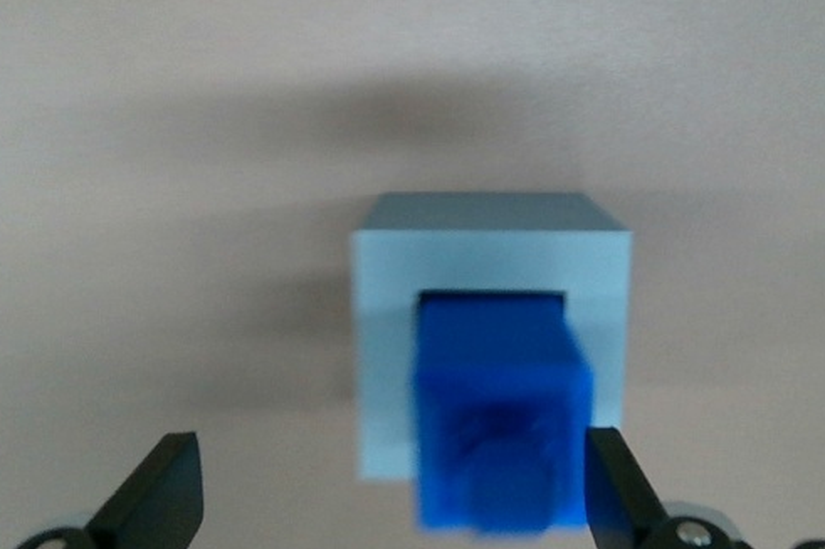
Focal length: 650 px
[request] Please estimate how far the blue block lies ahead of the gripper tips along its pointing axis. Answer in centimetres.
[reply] 1.4 centimetres
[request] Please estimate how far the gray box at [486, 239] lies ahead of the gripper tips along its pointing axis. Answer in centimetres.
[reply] 6.5 centimetres
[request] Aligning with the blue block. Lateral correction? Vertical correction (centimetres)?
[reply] right by 2.5 centimetres, down by 0.7 centimetres
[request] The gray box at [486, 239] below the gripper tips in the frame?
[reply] no
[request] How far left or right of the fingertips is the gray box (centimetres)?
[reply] right by 2.5 centimetres
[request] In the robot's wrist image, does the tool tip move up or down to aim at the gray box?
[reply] up
